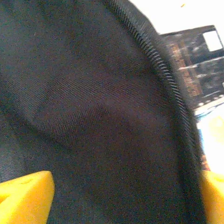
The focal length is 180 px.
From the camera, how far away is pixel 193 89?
321 mm

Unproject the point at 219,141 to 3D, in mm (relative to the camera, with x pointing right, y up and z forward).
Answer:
(202, -55, 336)

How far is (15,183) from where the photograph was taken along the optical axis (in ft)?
0.258

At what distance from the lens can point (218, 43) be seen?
36.0 cm

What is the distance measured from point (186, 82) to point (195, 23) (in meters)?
0.139

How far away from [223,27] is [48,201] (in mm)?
460

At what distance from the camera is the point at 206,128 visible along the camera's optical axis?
1.068ft

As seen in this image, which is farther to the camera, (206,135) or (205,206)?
(206,135)

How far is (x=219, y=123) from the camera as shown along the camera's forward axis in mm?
337

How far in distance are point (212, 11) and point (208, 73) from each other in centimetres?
15.3

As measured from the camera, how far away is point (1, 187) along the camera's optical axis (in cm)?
7.5

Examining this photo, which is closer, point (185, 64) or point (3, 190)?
point (3, 190)

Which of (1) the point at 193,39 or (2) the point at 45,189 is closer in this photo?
(2) the point at 45,189

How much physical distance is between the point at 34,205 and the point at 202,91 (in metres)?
0.328

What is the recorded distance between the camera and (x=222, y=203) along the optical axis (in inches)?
2.60

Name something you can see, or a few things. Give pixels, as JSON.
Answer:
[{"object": "zip", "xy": [170, 83]}]

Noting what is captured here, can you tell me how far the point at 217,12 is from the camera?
38.5 cm

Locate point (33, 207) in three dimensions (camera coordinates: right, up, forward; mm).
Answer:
(-32, -40, 77)
